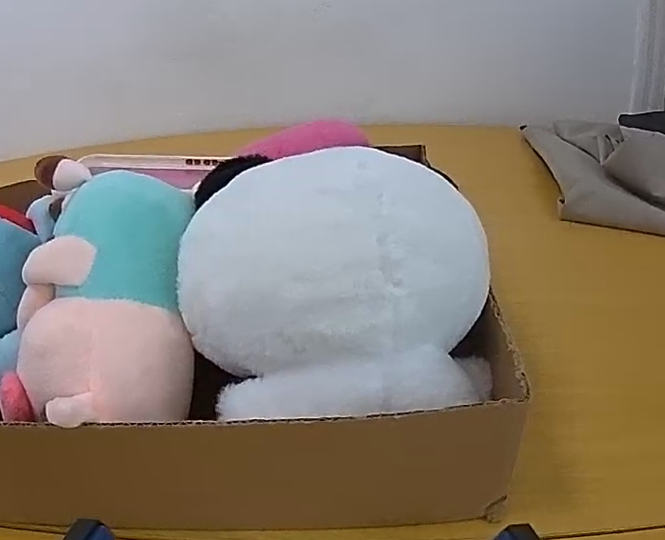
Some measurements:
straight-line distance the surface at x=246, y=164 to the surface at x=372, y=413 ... 6.4 inches
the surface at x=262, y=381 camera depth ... 10.6 inches
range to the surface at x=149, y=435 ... 9.1 inches
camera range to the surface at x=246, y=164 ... 13.1 inches
